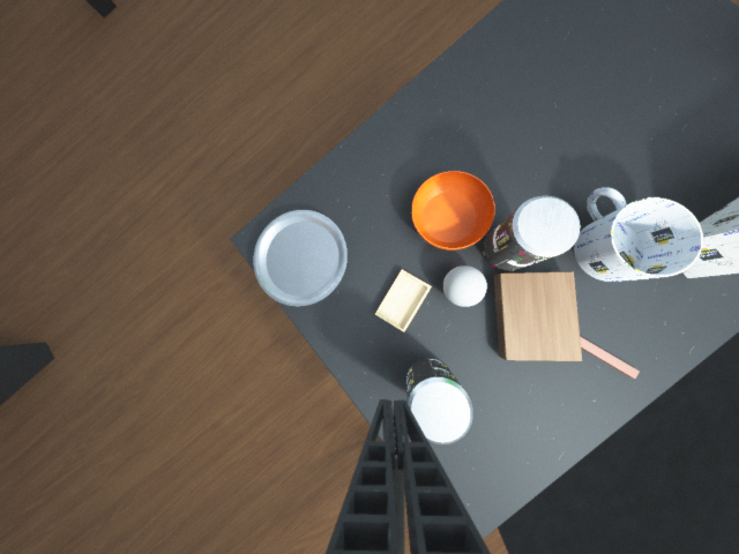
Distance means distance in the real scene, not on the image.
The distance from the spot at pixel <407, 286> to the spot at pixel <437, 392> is 7 in.
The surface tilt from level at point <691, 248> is 90°.
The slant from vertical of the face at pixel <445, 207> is 90°.
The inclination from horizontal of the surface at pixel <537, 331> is 0°.
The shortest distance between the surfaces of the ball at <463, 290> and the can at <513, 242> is 1 in.
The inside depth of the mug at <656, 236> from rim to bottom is 3 in.
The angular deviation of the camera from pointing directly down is 10°.
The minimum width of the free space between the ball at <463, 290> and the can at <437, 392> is 3 in.
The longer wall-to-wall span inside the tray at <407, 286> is 3 in.
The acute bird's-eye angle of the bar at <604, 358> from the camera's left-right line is 33°.
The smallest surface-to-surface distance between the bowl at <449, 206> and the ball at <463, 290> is 1 in.
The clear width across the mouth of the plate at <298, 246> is 6 in.
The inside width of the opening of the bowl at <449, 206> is 4 in.
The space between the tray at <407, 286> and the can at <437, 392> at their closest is 2 in.
